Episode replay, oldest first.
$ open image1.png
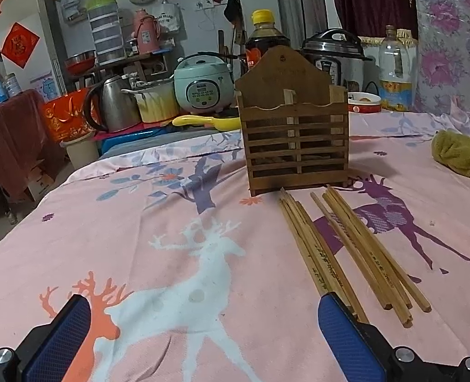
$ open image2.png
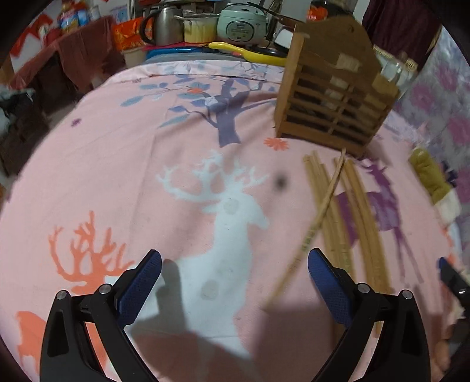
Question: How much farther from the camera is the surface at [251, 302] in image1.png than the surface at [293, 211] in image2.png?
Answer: 5.1 cm

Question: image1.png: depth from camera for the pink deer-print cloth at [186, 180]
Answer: Approximately 43.0 cm

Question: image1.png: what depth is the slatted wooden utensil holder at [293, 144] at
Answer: Approximately 36.2 cm

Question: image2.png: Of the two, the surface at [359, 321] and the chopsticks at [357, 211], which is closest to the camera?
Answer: The surface at [359, 321]

